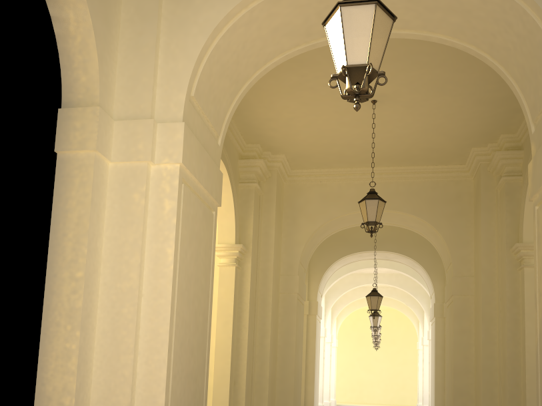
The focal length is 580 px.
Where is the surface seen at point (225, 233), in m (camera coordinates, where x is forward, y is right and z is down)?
(12.30, -0.97, 0.64)

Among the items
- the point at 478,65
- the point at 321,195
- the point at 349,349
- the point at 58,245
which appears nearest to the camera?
the point at 58,245

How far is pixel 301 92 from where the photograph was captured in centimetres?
1092

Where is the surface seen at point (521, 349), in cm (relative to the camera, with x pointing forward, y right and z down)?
(1095, 481, 280)

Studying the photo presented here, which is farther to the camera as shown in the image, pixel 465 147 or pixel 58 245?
pixel 465 147

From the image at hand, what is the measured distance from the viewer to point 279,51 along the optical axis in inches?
292

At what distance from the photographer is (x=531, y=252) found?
11.1 metres

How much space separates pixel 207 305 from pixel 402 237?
12642mm

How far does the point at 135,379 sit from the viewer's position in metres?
5.31

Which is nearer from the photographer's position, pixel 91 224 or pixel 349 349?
pixel 91 224

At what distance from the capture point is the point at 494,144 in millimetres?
12670

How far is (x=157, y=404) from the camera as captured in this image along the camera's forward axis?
5.24m

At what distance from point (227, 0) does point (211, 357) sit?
778 centimetres

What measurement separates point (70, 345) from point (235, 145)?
8.04 meters

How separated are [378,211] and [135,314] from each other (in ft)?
19.5

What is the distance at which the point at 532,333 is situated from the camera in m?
10.7

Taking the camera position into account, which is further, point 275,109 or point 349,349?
point 349,349

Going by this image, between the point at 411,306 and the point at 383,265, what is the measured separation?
25.7 feet

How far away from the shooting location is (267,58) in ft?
24.3

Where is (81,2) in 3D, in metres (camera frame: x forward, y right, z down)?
(5.71, -1.74, -1.80)

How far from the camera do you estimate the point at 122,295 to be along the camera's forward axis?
5.52 meters

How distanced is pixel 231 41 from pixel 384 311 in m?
34.9

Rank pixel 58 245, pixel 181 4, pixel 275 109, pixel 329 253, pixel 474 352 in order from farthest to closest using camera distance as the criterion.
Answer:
pixel 329 253 > pixel 474 352 > pixel 275 109 > pixel 181 4 > pixel 58 245
